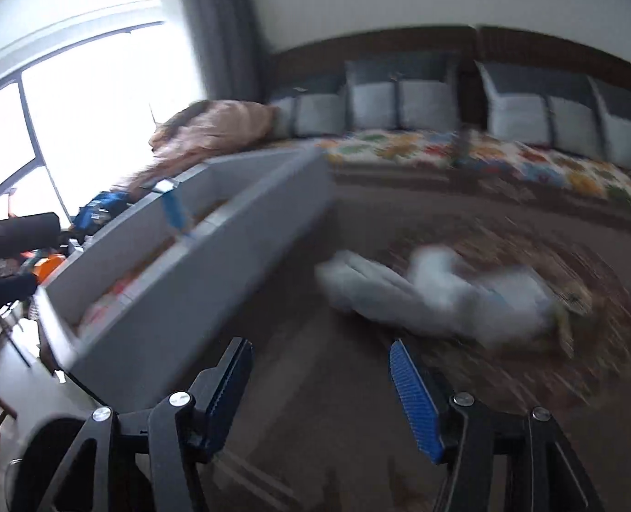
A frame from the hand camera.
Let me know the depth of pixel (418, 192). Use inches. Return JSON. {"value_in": 19.2}
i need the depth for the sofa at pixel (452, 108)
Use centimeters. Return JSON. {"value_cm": 108.6}
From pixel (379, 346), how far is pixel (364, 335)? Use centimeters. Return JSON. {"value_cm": 2.0}
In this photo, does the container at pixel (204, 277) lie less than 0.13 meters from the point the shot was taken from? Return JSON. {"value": false}
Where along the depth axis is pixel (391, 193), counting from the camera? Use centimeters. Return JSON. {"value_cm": 50.2}
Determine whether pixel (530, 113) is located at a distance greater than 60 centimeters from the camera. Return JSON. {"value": true}
